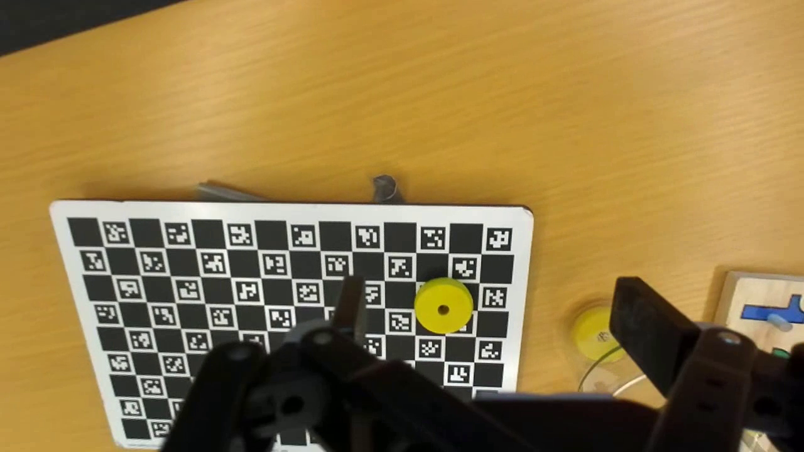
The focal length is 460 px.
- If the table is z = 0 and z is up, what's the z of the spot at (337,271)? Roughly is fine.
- around 18 millimeters
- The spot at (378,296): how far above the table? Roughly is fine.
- around 17 millimeters
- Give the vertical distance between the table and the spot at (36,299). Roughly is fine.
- around 0 millimeters
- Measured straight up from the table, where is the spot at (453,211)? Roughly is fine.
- around 21 millimeters
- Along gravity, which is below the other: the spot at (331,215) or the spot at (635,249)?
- the spot at (635,249)
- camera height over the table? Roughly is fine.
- around 289 millimeters
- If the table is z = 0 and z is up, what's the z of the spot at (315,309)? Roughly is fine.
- around 16 millimeters
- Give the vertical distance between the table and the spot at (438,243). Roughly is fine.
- around 20 millimeters
